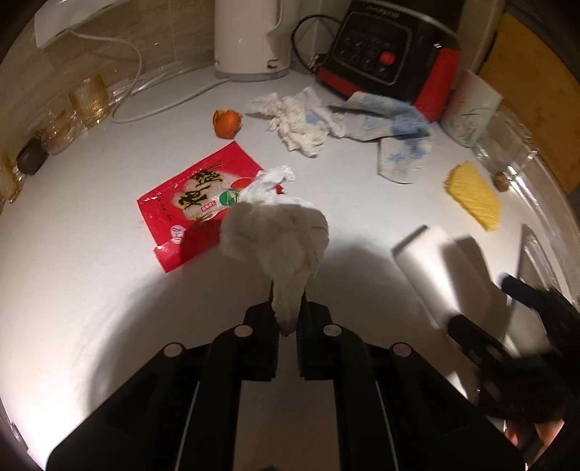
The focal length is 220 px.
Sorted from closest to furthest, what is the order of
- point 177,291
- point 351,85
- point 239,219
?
point 239,219, point 177,291, point 351,85

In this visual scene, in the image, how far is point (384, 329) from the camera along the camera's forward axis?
144 millimetres

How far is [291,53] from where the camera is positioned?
1.018ft

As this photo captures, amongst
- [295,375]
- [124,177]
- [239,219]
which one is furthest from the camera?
[124,177]

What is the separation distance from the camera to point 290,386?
0.122 meters

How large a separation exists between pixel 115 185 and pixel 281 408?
26.2cm

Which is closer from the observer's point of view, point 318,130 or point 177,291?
point 177,291

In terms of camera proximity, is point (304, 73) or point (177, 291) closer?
point (177, 291)

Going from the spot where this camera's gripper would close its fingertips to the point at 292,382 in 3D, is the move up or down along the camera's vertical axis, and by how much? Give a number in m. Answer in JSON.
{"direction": "down", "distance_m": 0.060}

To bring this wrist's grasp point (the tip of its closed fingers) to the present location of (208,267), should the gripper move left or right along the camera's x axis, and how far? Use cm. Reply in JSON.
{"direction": "left", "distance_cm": 5.7}

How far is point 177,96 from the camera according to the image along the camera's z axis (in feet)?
0.948

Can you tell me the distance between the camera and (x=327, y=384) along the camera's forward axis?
12.3cm

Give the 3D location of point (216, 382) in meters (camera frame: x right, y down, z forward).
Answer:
(-0.020, 0.042, 0.051)

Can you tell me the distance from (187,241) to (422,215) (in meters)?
0.220

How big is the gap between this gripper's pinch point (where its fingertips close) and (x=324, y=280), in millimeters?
41

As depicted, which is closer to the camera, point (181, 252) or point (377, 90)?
point (181, 252)

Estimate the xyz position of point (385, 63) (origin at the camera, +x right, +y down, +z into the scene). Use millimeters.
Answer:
(134, -235, 213)

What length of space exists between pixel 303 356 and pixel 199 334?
3.73 inches

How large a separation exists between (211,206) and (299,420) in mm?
175

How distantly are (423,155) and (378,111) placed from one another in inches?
3.27

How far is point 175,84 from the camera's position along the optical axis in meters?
0.318

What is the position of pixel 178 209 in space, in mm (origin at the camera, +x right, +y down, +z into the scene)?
(-91, -23, 171)

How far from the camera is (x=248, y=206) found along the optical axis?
0.104m

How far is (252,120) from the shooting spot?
0.252m

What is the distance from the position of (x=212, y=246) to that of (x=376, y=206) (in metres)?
0.150

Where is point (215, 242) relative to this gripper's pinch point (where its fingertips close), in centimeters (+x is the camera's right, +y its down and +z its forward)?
(-5.4, -3.0, 3.5)

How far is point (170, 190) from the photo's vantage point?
0.181 metres
